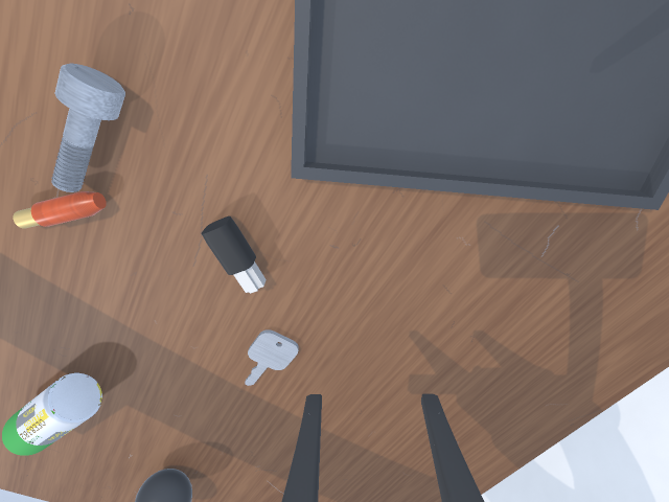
Which lies at the greater depth: the key seen at <270, 354> or the tray seen at <485, 97>? The key
Range to the ball seen at <165, 487>? 28.4 centimetres
Give me the depth of the battery seen at <52, 414>. 22.7 centimetres
Is the plug seen at <234, 253> in excess of 26 centimetres from the lens? (yes/no) No
What's the distance to the bolt seen at <83, 121> from the camera position? 15.3 centimetres
What's the distance from my viewpoint to pixel <147, 12>? 14.7 centimetres
How much is the distance from the plug seen at <234, 253> to the ball seen at <165, 487>? 22.3 centimetres
Let me know the depth of pixel <213, 284>. 21.4 centimetres
